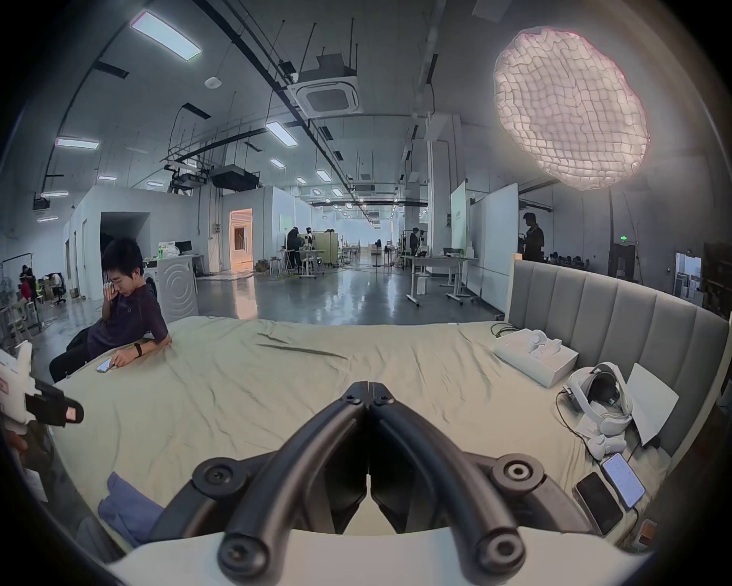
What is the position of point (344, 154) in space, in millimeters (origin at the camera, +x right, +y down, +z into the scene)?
(-727, -4822, 6563)

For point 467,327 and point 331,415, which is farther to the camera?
point 467,327

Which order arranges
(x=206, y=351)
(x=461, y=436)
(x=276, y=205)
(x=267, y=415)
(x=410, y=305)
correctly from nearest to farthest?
(x=461, y=436) < (x=267, y=415) < (x=206, y=351) < (x=410, y=305) < (x=276, y=205)

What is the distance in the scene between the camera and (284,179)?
22.768ft

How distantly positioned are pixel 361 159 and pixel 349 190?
125.6cm

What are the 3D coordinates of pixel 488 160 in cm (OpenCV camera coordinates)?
(385.8, -414.5, 526.4)

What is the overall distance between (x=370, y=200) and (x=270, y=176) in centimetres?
378.8

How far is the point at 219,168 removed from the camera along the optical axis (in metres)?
4.927

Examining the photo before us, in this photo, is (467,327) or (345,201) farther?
(345,201)

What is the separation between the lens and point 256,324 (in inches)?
41.32

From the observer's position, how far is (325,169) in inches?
268.69

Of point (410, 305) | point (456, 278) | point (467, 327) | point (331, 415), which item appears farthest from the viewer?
point (456, 278)

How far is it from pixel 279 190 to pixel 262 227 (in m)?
1.423

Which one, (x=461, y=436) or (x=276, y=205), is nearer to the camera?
(x=461, y=436)

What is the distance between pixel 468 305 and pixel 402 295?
1.206 metres

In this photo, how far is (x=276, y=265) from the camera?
643.6 cm

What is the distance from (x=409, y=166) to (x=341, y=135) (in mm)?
2527

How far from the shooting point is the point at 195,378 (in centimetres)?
52.7

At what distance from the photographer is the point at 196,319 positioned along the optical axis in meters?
1.064

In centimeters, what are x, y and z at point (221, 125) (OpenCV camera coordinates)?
(-354.6, -413.4, 347.7)

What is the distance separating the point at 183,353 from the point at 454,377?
1.028 metres

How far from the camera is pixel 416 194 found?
6773mm

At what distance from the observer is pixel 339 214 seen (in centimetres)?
696.1
